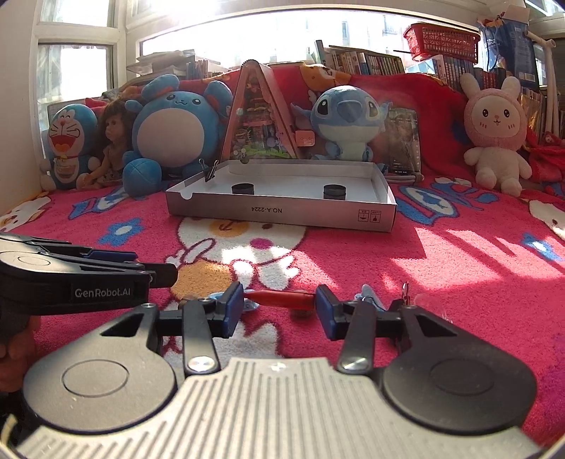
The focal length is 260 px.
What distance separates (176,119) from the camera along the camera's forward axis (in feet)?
1.562

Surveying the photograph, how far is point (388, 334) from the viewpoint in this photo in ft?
0.272

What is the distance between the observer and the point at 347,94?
449mm

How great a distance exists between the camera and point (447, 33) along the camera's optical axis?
44.3cm

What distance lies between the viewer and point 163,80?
462 mm

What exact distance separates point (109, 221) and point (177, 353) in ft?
0.931

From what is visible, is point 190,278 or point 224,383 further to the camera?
point 190,278

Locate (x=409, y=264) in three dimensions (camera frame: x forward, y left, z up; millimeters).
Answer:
(233, -127, -39)

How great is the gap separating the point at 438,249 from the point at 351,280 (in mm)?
116

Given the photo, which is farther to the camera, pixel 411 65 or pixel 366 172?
pixel 411 65

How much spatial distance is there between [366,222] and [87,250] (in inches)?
11.23

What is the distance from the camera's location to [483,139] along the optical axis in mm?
434

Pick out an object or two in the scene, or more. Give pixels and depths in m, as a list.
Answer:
- binder clip [404,293]: 0.194 m

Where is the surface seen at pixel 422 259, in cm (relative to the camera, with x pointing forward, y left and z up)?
(23.8, -14.5, -3.5)

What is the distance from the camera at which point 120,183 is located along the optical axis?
0.537 m

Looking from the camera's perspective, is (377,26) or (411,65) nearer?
(411,65)

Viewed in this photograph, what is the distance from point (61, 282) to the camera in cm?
8.2

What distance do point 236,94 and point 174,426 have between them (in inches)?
21.15
